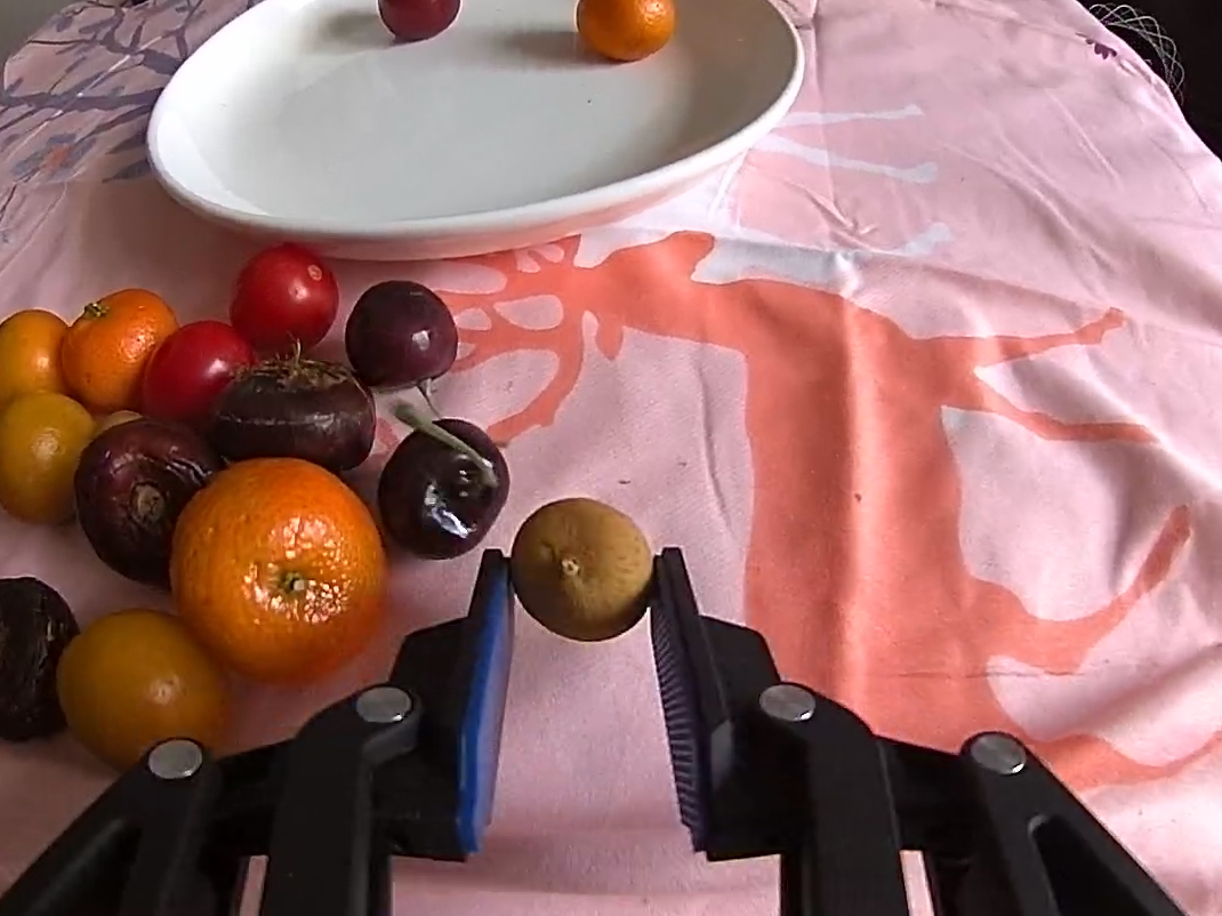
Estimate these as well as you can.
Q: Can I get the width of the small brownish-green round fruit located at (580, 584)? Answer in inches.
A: 0.9 in
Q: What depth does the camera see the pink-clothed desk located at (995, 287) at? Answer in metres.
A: 0.197 m
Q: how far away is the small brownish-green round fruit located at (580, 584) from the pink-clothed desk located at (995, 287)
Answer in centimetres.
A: 17.2 cm
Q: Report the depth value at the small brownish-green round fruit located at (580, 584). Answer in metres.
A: 0.108 m
